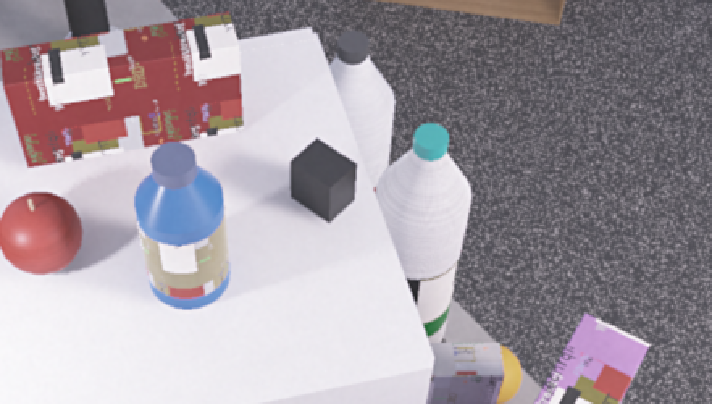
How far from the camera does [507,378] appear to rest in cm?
110.6

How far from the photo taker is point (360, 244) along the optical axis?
82.8 cm

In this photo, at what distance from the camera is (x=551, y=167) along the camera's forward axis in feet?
7.814

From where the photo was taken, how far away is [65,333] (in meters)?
0.767

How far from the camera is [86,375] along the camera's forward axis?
747 millimetres

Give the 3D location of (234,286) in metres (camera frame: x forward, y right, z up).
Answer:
(0.799, -0.090, -0.063)

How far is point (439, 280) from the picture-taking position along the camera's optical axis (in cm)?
106.4

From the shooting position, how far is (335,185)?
0.809m

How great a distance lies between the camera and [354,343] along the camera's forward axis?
77.4 centimetres
